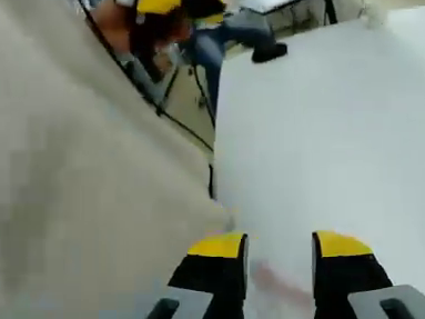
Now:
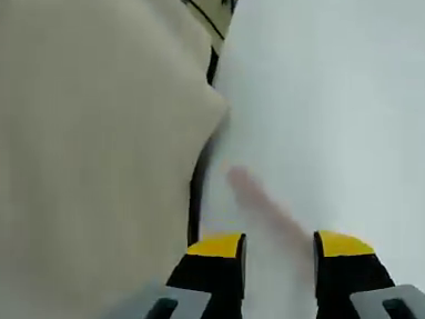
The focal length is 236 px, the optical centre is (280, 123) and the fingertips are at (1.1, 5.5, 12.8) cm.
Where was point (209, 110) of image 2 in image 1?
[214, 221]
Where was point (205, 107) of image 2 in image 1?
[210, 219]
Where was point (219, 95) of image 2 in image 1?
[220, 205]
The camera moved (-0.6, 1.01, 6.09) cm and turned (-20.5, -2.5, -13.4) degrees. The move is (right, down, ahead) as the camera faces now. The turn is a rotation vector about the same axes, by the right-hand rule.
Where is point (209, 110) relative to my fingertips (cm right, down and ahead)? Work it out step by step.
Same point in image 1: (214, 221)
Lens distortion: too large to triangulate
Depth by eye ≈ 23.0 cm
Right of the camera ≈ -7.2 cm
Down from the camera ≈ -1.3 cm
From the fingertips = (right, down, depth) - fingertips = (-7.2, -1.3, 23.0) - (1.1, 5.5, 12.8) = (-8.3, -6.8, 10.2) cm
Would the fingertips close on that exact spot? no
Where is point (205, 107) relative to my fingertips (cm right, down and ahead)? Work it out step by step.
Same point in image 1: (210, 219)
Lens distortion: too large to triangulate
Depth by eye ≈ 22.4 cm
Right of the camera ≈ -7.3 cm
Down from the camera ≈ -1.6 cm
From the fingertips = (right, down, depth) - fingertips = (-7.3, -1.6, 22.4) - (1.1, 5.5, 12.8) = (-8.4, -7.1, 9.6) cm
Would the fingertips close on that exact spot? no
